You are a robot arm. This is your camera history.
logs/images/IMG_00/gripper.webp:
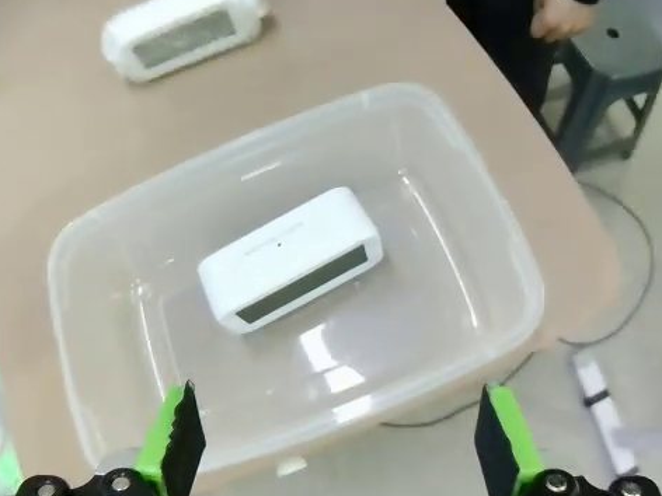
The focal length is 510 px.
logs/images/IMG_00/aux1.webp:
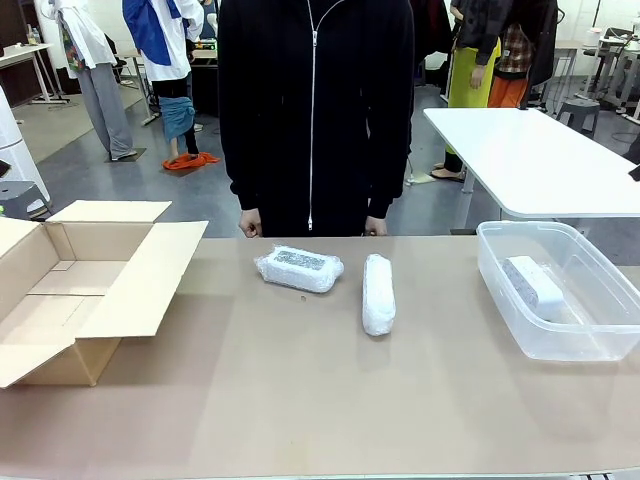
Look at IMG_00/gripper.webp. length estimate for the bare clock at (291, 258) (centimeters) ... 13.1
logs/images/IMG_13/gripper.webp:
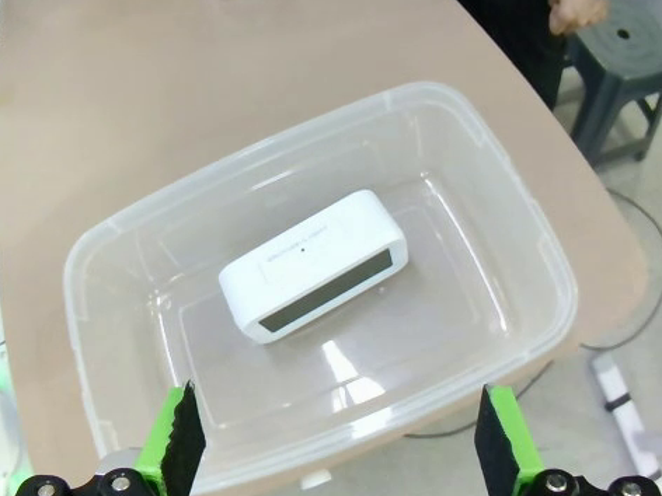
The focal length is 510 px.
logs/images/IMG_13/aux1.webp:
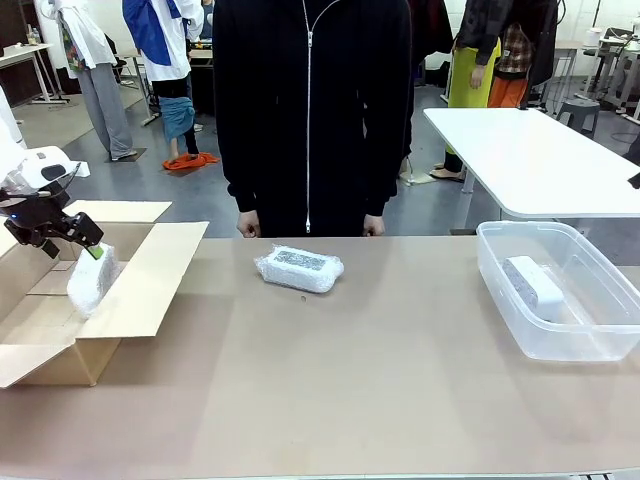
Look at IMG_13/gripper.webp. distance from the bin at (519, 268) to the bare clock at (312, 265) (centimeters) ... 14.9
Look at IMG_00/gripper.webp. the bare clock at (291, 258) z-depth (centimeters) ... 36.1
